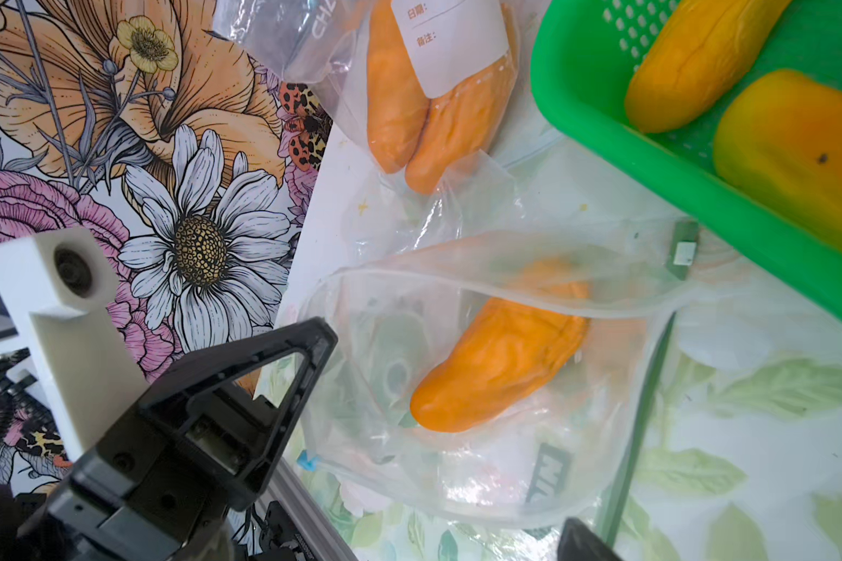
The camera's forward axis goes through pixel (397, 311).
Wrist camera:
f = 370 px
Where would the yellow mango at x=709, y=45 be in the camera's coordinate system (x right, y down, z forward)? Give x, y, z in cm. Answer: (17.9, -14.9, 20.7)
